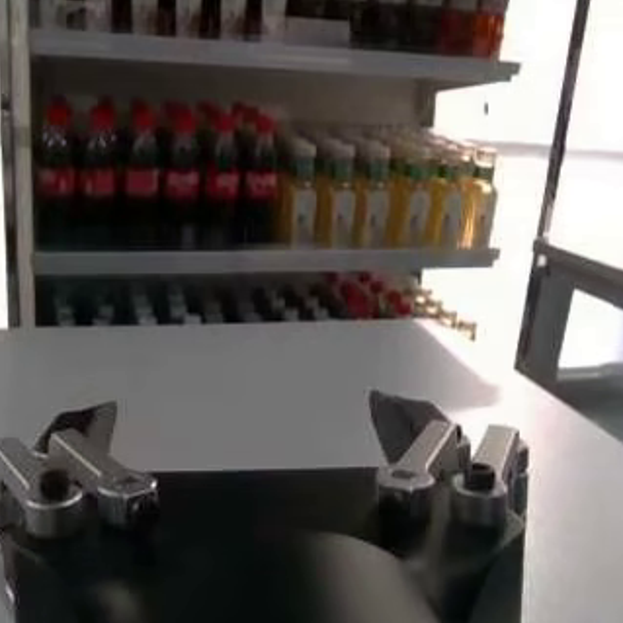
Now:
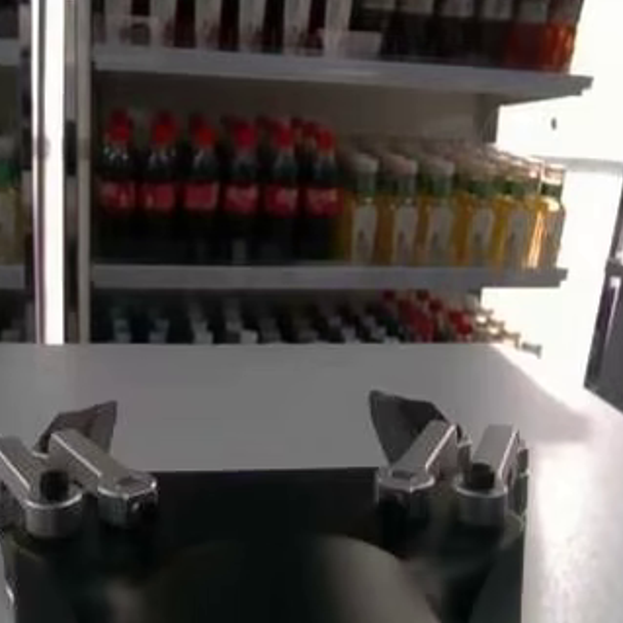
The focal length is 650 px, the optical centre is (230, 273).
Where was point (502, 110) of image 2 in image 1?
[439, 95]
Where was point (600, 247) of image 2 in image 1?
[529, 227]
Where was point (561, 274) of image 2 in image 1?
[494, 254]
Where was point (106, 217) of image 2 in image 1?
[45, 204]
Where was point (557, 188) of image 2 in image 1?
[489, 171]
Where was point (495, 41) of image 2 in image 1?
[428, 28]
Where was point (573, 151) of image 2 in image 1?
[504, 135]
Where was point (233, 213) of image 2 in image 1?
[174, 199]
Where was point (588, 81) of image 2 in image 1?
[517, 67]
